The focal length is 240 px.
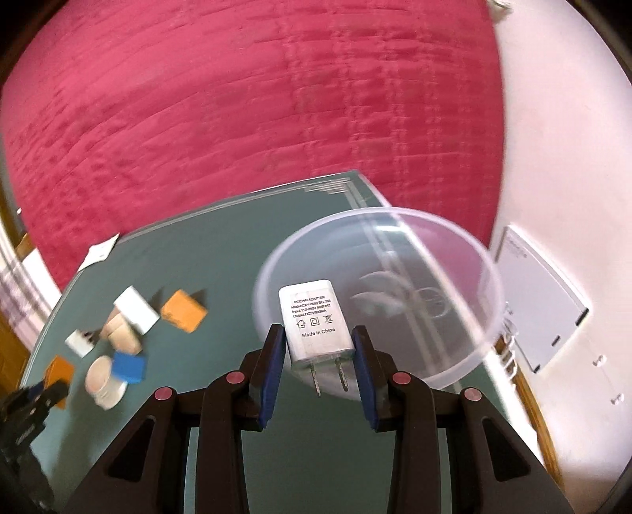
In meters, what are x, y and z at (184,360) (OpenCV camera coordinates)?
(-0.130, 0.091, 0.201)

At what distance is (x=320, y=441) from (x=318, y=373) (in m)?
0.07

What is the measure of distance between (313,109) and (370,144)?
5.76 inches

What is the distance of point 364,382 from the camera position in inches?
3.29

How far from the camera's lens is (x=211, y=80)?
35.3 cm

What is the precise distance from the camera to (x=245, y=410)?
0.07 m

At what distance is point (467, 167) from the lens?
0.52 meters

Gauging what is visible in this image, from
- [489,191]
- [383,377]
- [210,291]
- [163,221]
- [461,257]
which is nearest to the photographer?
[383,377]

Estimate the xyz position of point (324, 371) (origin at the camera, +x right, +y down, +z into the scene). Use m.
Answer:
(0.004, 0.052, 0.115)

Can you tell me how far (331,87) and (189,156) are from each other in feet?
1.11

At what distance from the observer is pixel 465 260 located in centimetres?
21.6

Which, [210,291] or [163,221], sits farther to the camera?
[163,221]

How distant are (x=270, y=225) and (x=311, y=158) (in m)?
0.22

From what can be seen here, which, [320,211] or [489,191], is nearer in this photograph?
[320,211]

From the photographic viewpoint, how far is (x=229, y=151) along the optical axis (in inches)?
18.15

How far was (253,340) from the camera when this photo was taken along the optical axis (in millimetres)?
211

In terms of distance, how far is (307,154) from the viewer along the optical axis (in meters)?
0.49

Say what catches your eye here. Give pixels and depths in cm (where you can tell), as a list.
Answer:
- clear plastic bowl (454, 252)
- white power adapter (314, 322): 11.2 cm
- white wall panel (537, 301)
